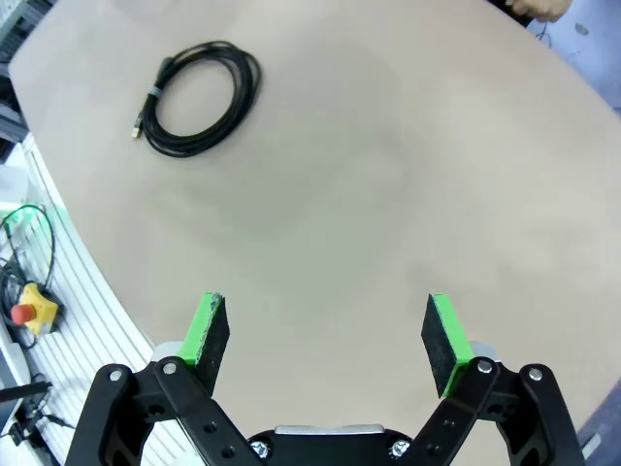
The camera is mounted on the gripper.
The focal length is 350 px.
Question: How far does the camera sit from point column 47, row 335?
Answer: 57 cm

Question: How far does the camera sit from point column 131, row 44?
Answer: 43 cm

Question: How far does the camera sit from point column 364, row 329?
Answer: 33 cm

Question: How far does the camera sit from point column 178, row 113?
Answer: 40 cm

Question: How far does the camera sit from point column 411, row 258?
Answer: 33 cm

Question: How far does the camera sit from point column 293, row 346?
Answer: 34 cm

